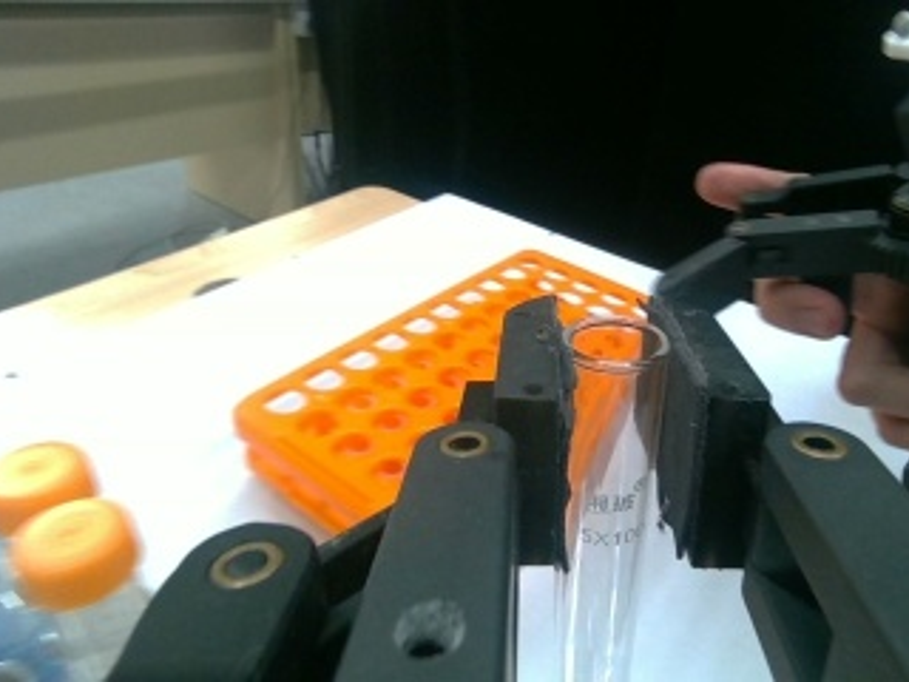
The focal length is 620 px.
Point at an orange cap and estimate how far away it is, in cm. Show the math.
Pixel: (72, 549)
Edge pixels: (59, 505), (91, 602)
Size in pixels = √((91 − 59)² + (602 − 505)²) = 102 px
Actual size ≈ 2.2 cm
Depth = focal length × actual size / size in pixels = 620 × 2.2 / 102 = 13.4 cm
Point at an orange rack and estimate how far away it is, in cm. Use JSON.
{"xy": [333, 424], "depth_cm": 28.0}
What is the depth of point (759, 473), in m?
0.08
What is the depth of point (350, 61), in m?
1.33
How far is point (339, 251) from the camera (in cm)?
50.7
